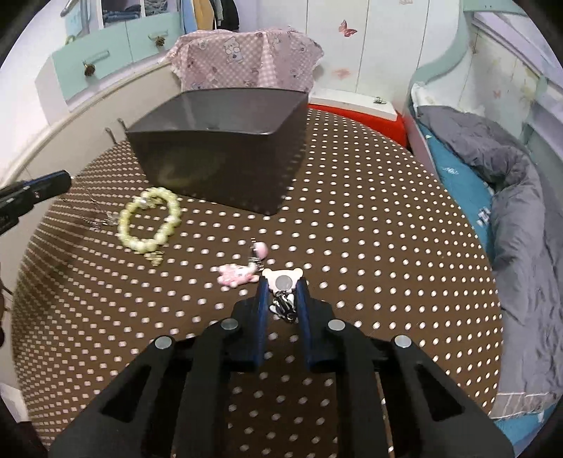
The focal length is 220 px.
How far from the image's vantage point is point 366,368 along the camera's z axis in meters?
0.054

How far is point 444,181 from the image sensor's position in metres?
0.640

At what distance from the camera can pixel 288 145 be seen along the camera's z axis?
14.3 cm

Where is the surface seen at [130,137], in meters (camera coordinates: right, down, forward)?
(-0.129, -0.079, 0.141)

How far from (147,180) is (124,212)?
0.051m

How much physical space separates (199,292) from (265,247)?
0.171ft

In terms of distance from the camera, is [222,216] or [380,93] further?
[380,93]

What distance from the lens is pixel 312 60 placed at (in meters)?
1.014

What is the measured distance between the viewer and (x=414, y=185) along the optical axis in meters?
0.187

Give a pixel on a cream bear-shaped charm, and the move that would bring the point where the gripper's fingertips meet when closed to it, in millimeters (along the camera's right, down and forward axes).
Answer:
(284, 280), offset (1, -7, -4)

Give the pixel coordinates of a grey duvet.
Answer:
[521, 226]

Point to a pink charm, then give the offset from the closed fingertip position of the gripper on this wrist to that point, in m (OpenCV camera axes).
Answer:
[236,275], offset (-0.028, -0.009, 0.000)

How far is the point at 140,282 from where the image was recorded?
0.130m

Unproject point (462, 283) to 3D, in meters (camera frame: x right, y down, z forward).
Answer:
(0.143, 0.042, 0.123)

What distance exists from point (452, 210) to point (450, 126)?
1.086 meters

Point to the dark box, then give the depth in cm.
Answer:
(218,155), 13.2 cm

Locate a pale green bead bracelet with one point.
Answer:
[150, 220]

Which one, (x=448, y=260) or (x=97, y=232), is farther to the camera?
(x=97, y=232)

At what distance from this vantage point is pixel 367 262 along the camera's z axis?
0.138 meters

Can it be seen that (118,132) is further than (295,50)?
No

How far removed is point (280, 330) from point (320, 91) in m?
1.525

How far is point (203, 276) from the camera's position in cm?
13.4
